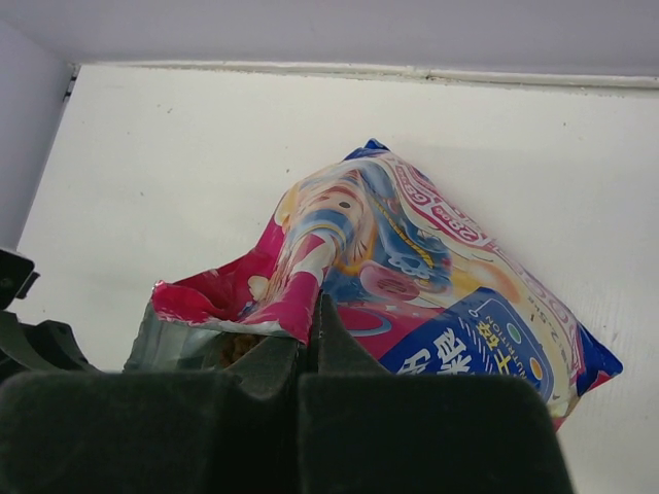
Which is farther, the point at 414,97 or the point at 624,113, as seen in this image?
the point at 414,97

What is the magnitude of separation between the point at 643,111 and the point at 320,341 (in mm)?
464

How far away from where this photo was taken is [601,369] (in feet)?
1.108

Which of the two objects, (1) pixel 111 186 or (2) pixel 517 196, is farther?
(1) pixel 111 186

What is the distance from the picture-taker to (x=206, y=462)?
0.114ft

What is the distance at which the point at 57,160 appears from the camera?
2.194 ft

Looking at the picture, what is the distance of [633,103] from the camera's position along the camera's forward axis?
40.4 cm

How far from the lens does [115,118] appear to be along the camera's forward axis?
25.29 inches

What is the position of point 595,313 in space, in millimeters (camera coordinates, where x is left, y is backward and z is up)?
(-248, -377, -61)

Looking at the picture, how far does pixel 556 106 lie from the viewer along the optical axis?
428 mm

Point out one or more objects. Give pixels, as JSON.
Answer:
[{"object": "little brown pet food", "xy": [235, 345]}]

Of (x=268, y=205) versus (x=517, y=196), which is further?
(x=268, y=205)

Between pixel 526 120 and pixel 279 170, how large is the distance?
11.60 inches

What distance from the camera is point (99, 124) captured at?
0.653 meters

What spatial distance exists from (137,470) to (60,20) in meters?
0.773

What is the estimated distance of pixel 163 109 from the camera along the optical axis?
613mm

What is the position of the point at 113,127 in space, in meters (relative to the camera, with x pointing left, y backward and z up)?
(0.349, -0.639, 0.195)

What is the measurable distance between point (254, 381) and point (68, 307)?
64.7 centimetres
